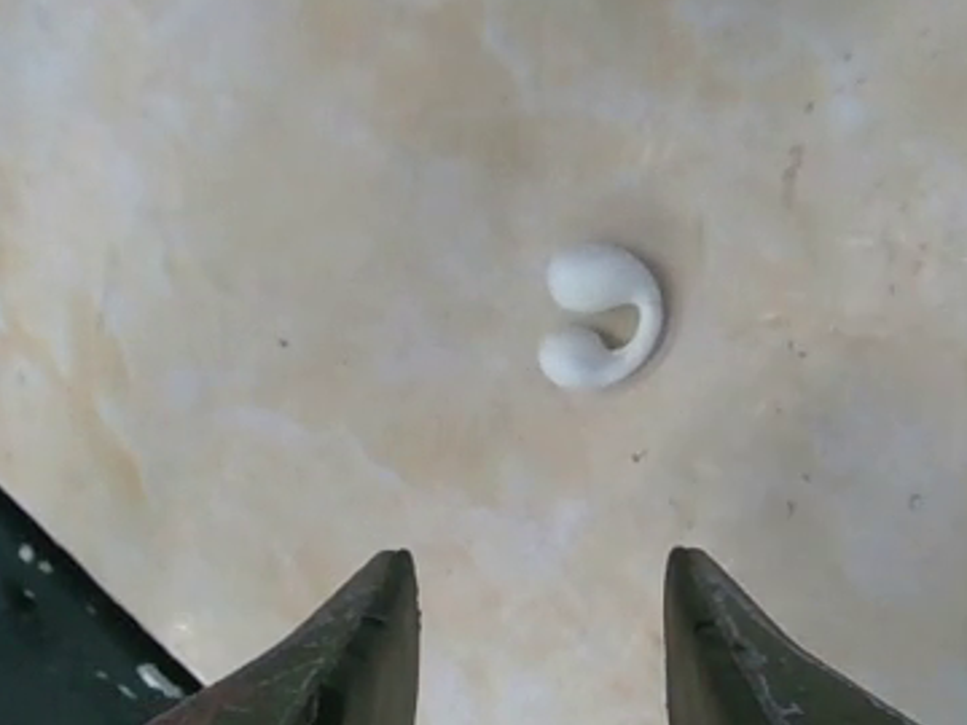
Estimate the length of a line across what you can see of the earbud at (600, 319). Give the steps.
Physical size: about 2.7 cm
Endpoints: (600, 245), (600, 388)
Size in pixels = 388 - 245 = 143 px
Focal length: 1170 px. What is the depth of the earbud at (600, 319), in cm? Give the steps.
Depth = focal length * physical size / size in pixels = 1170 * 2.7 / 143 = 22.1 cm
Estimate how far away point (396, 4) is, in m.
0.24
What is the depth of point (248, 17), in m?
0.25
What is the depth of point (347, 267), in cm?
24.6
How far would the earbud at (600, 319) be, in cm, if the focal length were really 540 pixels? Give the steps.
Depth = focal length * physical size / size in pixels = 540 * 2.7 / 143 = 10.2 cm
